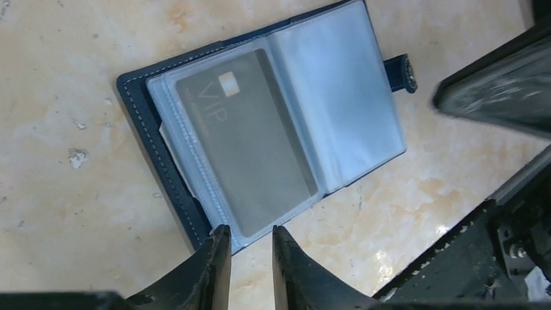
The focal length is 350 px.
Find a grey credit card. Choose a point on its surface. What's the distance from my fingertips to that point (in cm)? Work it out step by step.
Where the fingertips would meet: at (250, 235), depth: about 14.9 cm
Grey credit card: at (229, 94), depth: about 17.2 cm
Forward = object depth - fingertip depth = 17.2 - 14.9 = 2.3 cm
Right of the fingertips: about -1.1 cm
Down from the fingertips: about -6.7 cm
Straight-line distance = sqrt(forward^2 + right^2 + down^2) = sqrt(2.3^2 + (-1.1)^2 + (-6.7)^2) = 7.2 cm
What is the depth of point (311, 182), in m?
0.198
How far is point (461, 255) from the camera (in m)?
0.281
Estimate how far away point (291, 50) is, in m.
0.187
